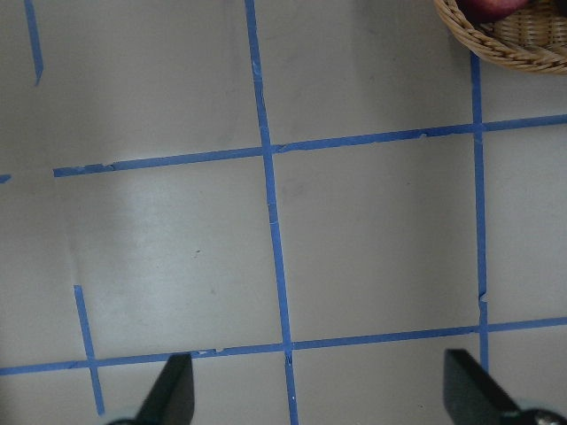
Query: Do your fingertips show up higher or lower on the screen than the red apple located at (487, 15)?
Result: Lower
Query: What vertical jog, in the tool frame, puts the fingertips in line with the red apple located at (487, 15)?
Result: 22.1 cm up
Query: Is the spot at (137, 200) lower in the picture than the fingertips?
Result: No
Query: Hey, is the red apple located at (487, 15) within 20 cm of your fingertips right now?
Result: No
